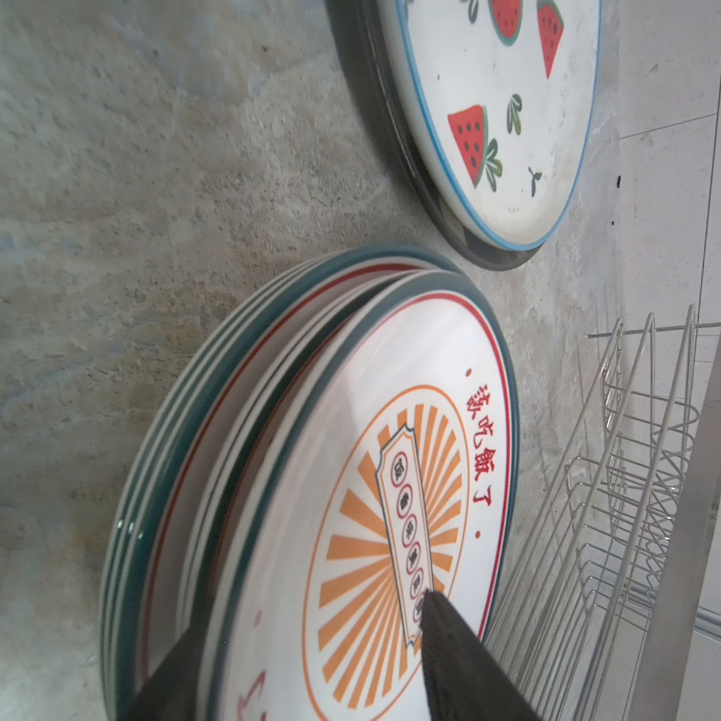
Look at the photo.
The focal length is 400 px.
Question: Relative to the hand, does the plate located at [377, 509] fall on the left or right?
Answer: right

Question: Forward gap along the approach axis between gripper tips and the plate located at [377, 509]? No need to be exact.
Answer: approximately 4 cm

